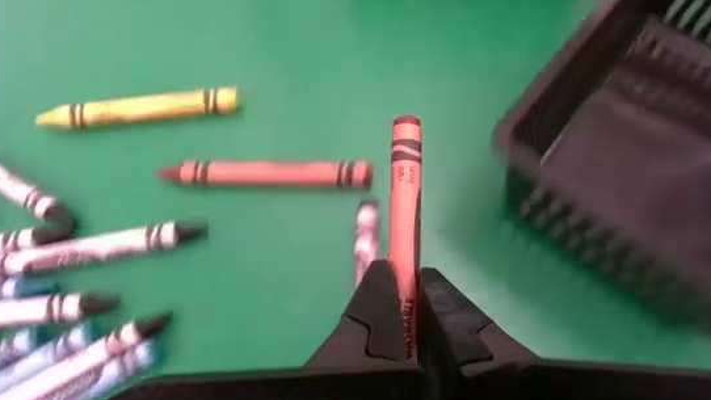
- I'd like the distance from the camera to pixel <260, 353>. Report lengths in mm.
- About 156 millimetres
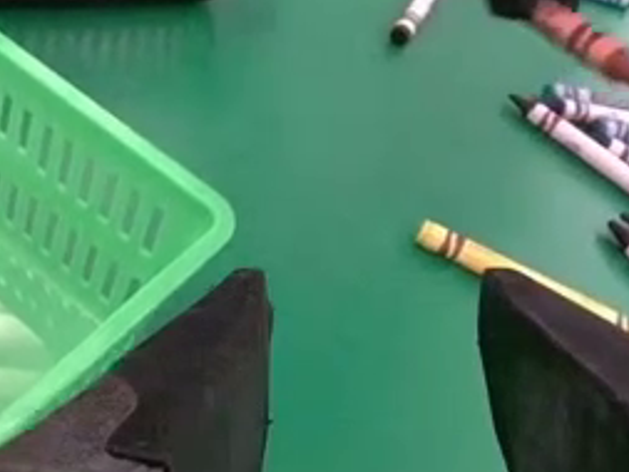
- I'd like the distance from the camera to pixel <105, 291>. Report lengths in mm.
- About 217 millimetres
